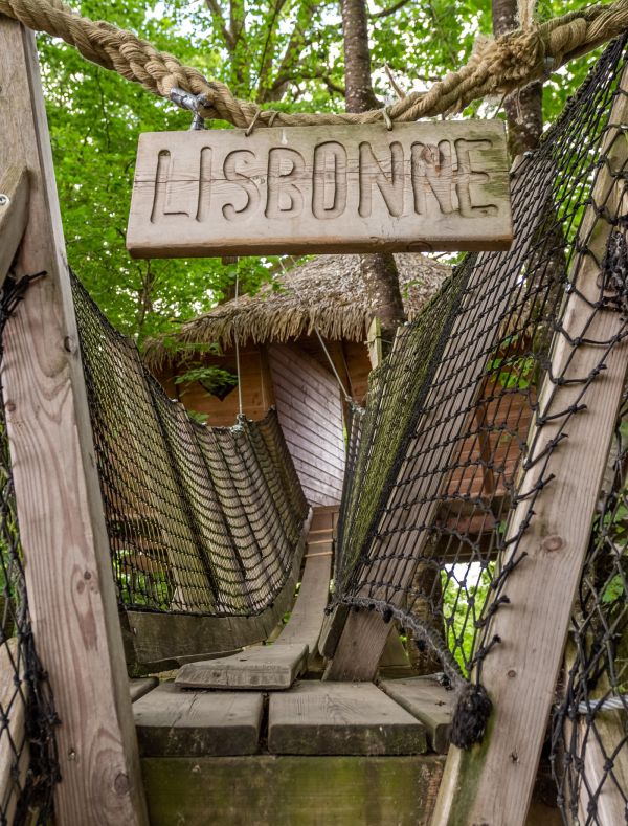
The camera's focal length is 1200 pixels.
Give the depth of the wooden plank located at (430, 481) relative to the camera. Report lengths in m. A rough figure will do. Reply in plain English. -> The wooden plank located at (430, 481) lies at roughly 2.4 meters from the camera.
Find the distance between the wooden sign and the camera. Report lengths in m. A rough figure will do. Reply in plain English. -> From where the picture was taken, the wooden sign is about 2.0 meters away.
Estimate the distance that separates the rope knot located at (511, 58) and the wooden plank located at (430, 481). Report lengths in m. A rough figure will do. Reply in plain English. -> The distance from the rope knot located at (511, 58) to the wooden plank located at (430, 481) is 0.8 meters.
depth of the rope knot located at (511, 58)
Report lengths in m. A rough figure will do. Reply in plain English. -> The camera is separated from the rope knot located at (511, 58) by 2.0 meters.
How far are the rope net located at (185, 489) and the wooden sign located at (321, 190) from each other in m? A rough figure will do. Reply in plain English. -> The estimated distance from the wooden sign located at (321, 190) to the rope net located at (185, 489) is 1.7 meters.
Can u tell how long the wooden sign is
Report lengths in m. A rough figure will do. Reply in plain English. -> At its longest, the wooden sign measures roughly 0.6 meters.
